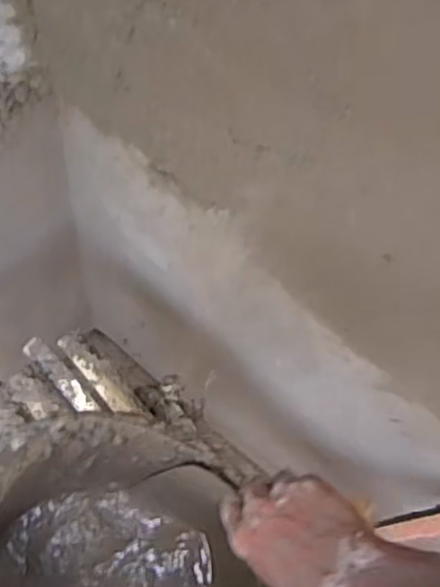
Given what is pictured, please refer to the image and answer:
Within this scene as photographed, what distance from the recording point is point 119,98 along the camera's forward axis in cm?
109.1

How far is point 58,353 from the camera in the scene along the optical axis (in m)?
1.507

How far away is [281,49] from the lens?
0.736m

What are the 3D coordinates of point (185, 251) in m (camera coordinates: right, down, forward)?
(-0.072, -0.081, 1.444)

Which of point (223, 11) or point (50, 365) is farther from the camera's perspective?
point (50, 365)

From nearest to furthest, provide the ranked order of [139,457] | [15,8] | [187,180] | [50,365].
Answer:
1. [139,457]
2. [15,8]
3. [187,180]
4. [50,365]

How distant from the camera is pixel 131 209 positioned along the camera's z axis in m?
1.471

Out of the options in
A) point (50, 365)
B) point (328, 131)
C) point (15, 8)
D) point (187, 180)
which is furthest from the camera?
point (50, 365)

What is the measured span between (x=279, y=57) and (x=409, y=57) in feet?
0.472

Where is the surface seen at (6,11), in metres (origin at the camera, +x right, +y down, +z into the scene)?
(-0.293, -0.383, 0.997)

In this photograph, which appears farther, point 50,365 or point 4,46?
point 50,365

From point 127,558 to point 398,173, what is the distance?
48.8 cm

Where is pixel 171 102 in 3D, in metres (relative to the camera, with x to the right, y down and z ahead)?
(-0.069, -0.253, 0.992)

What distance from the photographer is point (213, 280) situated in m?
1.486

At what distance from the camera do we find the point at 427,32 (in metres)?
0.611

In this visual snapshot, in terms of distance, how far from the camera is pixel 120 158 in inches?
51.02

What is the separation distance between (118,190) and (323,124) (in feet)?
2.368

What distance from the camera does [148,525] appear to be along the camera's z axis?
72.2cm

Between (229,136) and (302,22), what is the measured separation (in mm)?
272

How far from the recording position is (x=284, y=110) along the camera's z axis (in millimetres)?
817

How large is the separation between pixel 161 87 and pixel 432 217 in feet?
1.293

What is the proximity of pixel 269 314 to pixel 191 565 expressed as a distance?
2.464 feet

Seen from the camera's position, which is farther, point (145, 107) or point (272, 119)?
point (145, 107)
